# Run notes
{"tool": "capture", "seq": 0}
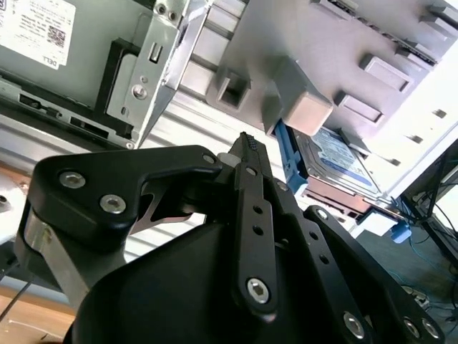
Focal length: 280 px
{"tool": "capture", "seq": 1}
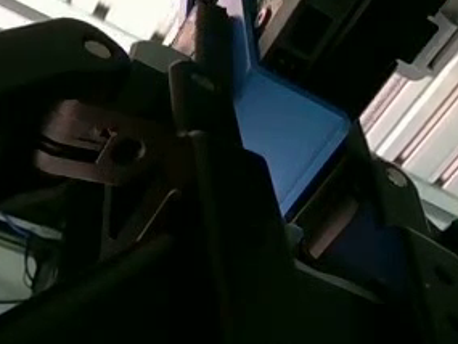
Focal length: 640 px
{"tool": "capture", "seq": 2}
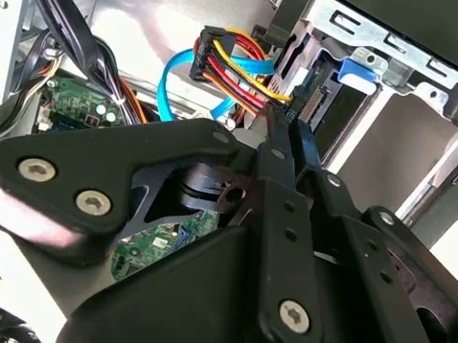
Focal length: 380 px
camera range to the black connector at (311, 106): 18.0 cm
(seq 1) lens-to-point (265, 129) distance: 13.4 cm
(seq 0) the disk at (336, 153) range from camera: 29.0 cm
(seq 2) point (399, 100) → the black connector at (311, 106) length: 11.9 cm
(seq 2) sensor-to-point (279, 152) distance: 12.3 cm
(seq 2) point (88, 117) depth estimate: 32.7 cm
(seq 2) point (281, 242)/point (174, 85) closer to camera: Point (281, 242)
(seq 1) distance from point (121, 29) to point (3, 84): 32.1 cm
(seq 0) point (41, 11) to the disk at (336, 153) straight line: 26.6 cm
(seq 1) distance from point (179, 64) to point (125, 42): 30.1 cm
